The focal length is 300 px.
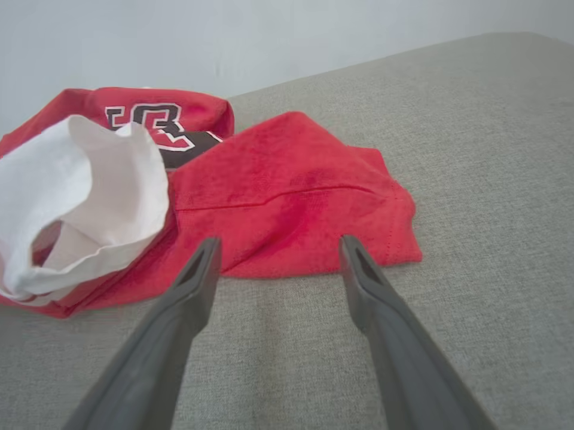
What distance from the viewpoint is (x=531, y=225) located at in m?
0.158

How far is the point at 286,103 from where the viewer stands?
0.340m

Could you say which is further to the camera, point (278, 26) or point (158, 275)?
point (278, 26)

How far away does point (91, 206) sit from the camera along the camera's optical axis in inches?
6.56

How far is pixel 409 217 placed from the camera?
0.573 ft

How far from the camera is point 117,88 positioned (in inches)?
9.94

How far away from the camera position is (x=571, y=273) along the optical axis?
13.6 cm

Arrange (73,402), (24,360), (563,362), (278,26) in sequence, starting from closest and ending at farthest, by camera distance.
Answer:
(563,362), (73,402), (24,360), (278,26)

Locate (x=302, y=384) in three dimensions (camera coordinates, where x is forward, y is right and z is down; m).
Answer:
(0.133, 0.007, 0.081)

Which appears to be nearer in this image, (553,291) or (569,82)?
(553,291)

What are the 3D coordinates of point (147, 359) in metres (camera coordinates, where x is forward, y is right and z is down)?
(0.064, -0.031, 0.033)

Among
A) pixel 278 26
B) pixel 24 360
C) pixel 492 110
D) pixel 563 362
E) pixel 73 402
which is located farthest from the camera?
pixel 278 26

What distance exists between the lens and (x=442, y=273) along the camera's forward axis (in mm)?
152

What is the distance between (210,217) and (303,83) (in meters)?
0.263

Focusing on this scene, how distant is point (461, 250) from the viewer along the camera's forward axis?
0.517 feet

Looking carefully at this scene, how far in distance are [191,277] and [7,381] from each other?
0.185 m

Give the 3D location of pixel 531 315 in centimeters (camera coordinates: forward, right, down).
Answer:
(12.8, 11.4, 4.7)

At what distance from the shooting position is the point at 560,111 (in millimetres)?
220

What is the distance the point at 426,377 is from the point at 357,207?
0.433 ft

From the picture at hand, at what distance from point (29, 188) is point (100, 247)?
4.8cm

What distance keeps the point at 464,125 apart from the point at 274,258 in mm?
183

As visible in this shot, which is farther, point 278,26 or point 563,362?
point 278,26

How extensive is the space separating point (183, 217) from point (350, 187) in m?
0.107
